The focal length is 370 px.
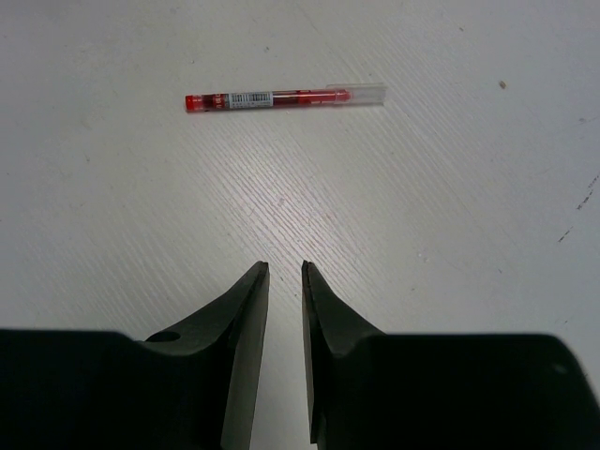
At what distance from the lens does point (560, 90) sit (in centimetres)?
29.7

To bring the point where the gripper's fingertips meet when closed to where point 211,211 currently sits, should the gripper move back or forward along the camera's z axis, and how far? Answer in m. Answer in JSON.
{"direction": "forward", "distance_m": 0.090}

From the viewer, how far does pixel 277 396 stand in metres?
0.228

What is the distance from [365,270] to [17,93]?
0.831 ft

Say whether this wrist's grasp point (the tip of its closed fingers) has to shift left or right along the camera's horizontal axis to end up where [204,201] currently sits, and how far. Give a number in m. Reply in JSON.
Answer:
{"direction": "left", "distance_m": 0.056}

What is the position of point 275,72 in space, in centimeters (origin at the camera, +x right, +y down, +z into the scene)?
(-1.8, -11.3, 26.1)

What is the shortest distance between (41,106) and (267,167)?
0.492 ft

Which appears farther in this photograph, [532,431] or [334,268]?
[334,268]

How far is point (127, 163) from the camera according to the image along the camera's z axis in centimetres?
23.6

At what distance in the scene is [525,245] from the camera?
27.0 cm

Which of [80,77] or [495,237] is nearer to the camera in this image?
[80,77]

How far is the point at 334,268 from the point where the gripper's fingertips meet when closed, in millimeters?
101

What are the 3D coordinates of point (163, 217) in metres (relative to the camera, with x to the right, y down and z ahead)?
(-0.087, -0.009, 0.234)

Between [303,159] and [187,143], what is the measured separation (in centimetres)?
7.8

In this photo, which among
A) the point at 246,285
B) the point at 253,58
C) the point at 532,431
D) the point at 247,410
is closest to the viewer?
the point at 532,431

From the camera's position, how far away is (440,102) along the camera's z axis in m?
0.278

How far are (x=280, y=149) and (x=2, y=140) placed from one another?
0.175 metres

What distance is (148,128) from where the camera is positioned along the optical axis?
0.793 feet

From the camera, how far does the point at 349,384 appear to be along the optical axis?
37 millimetres

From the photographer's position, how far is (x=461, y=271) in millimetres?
259

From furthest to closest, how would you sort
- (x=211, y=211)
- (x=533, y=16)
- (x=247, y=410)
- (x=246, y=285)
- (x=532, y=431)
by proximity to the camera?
(x=533, y=16)
(x=211, y=211)
(x=246, y=285)
(x=247, y=410)
(x=532, y=431)

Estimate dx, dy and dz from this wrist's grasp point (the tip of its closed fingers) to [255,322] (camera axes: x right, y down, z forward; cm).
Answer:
(-0.6, 0.9, -4.6)

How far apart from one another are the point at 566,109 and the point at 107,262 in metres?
0.362

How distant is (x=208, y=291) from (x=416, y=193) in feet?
0.520

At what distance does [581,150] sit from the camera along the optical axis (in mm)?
291

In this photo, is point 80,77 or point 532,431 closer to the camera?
point 532,431

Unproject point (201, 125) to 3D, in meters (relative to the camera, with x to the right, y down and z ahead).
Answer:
(-0.067, -0.071, 0.247)
